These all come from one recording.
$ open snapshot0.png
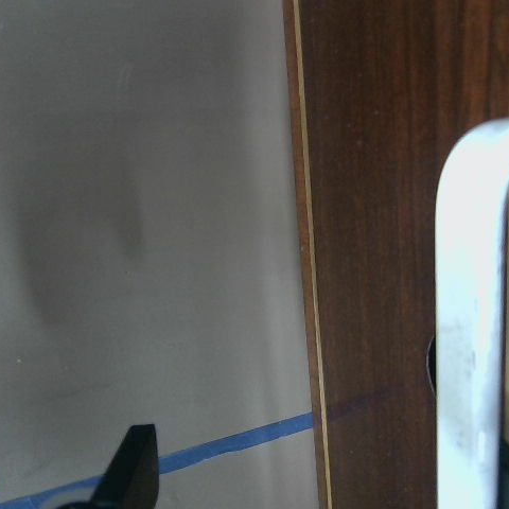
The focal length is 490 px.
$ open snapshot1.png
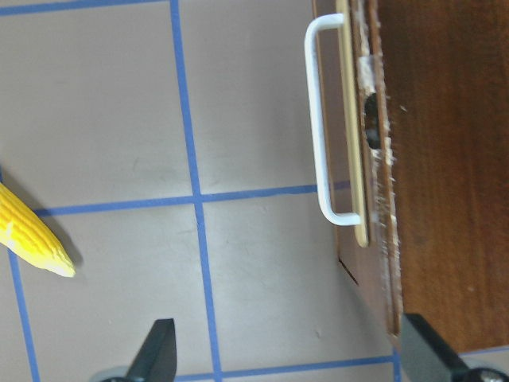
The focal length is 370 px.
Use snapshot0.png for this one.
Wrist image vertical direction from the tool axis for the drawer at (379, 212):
up
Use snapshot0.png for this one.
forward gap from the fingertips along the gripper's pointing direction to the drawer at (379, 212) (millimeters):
41
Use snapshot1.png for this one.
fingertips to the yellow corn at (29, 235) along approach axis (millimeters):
262
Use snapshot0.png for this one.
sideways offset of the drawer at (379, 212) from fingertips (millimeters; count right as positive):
32
